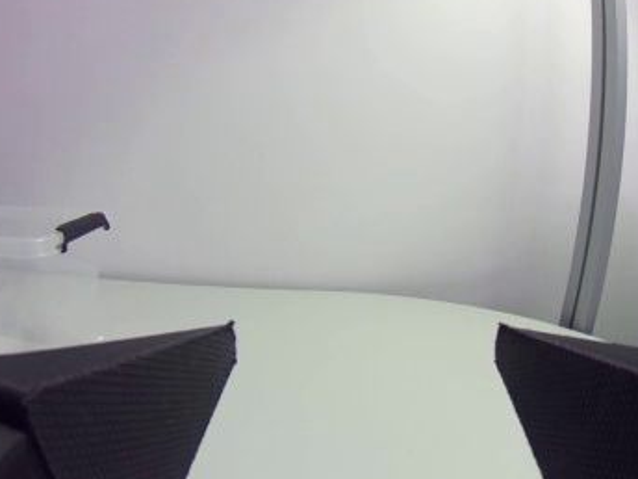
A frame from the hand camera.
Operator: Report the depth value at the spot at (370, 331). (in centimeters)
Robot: 62.2
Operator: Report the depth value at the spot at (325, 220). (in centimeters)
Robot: 80.2
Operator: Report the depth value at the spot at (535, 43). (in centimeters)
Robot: 76.0
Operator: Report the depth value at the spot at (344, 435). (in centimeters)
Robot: 37.4
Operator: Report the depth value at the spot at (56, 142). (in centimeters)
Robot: 71.4
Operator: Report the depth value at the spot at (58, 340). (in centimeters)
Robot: 36.5
